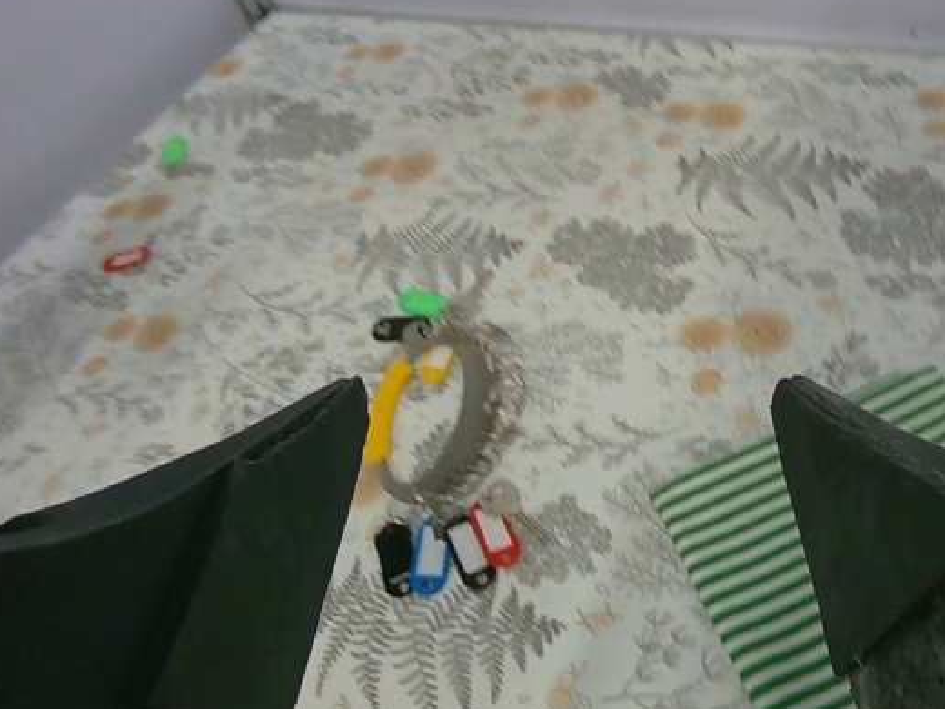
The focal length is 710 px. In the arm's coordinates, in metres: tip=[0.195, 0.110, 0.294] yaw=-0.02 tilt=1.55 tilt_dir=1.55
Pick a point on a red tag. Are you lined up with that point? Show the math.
Red tag: pixel (498, 537)
Spot straight below the gripper: (684, 678)
Gap right in the image ≈ -0.105 m
Gap up in the image ≈ 0.082 m
Image right, in the arm's axes = (cos(yaw), sin(yaw)) = (cos(-0.02), sin(-0.02)) = (1.000, -0.020)
Image up, in the arm's axes = (-sin(yaw), cos(yaw)) = (0.020, 1.000)
Move = gap right × image right + gap up × image up = -0.105 × (1.000, -0.020) + 0.082 × (0.020, 1.000) = (-0.103, 0.084) m
Goal = tip + move = (0.195, 0.110) + (-0.103, 0.084) = (0.092, 0.194) m
Distance to move = √((-0.103)² + 0.084²) = 0.133 m
Lined up (within 0.02 m)? 0.133 ≥ 0.02, so no
